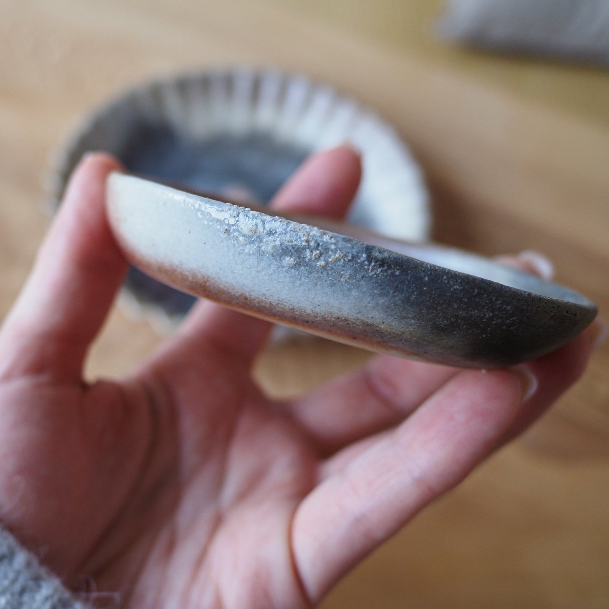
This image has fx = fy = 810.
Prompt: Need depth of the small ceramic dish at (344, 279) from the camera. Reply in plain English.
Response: Roughly 168 mm.

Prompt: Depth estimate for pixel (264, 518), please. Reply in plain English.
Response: It's about 216 mm away.

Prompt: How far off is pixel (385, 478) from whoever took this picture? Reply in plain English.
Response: Maybe 205 mm.

